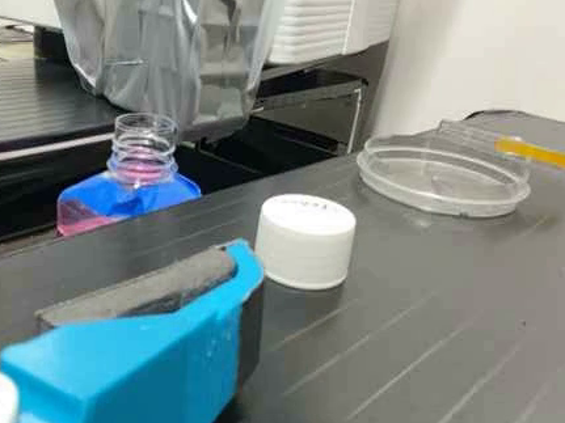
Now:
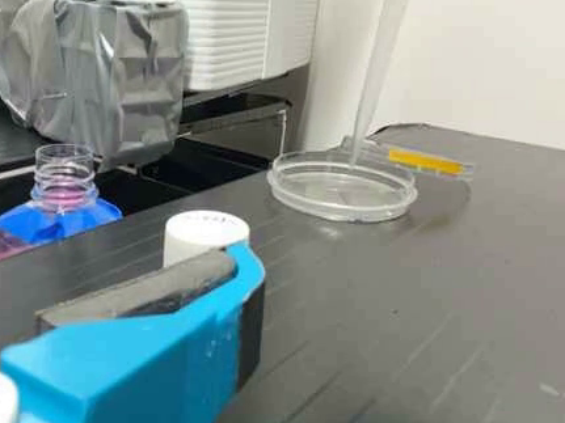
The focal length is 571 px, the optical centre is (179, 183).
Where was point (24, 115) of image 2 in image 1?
[94, 82]
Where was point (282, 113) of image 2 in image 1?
[357, 92]
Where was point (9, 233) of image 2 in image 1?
[84, 205]
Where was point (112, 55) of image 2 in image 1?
[194, 21]
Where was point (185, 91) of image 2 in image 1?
[265, 63]
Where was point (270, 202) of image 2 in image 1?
[360, 188]
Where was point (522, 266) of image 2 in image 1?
out of view
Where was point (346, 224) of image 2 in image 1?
[446, 218]
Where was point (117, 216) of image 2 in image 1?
[196, 194]
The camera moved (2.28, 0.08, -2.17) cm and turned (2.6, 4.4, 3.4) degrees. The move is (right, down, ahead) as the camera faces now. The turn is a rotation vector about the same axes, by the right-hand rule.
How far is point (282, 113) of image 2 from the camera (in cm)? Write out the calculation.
Match in image 1: (357, 92)
Lens distortion: small
With the camera's turn undone = (357, 92) rotated by (-2.6, -4.4, -3.4) degrees = (304, 111)
Shift in x = 304 − 282 = 22 px
Pixels from centre = 304 − 179 = 125 px
Depth = (focal length × move right − pixels from centre × move ahead) ÷ shift = (571 × 2.28 − 125 × (-2.17)) ÷ 22 = (1301.88 − (-271.25)) ÷ 22 = 1573.13 ÷ 22 = 71.5 cm
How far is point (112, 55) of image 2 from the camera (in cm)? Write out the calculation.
Match in image 1: (194, 21)
Lens distortion: small
With the camera's turn undone = (194, 21) rotated by (-2.6, -4.4, -3.4) degrees = (141, 49)
Shift in x = 141 − 112 = 29 px
Pixels from centre = 141 − 179 = -38 px
Depth = (focal length × move right − pixels from centre × move ahead) ÷ shift = (571 × 2.28 − (-38) × (-2.17)) ÷ 29 = (1301.88 − 82.46) ÷ 29 = 1219.42 ÷ 29 = 42.0 cm
